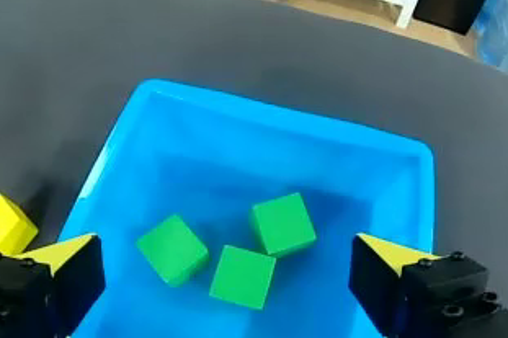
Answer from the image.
A gripper closing on the smooth green cube seen at column 281, row 221 needs an opening of about 3.0 centimetres.
The distance of the smooth green cube seen at column 281, row 221 from the yellow cube seen at column 5, row 227 is about 17.6 centimetres.
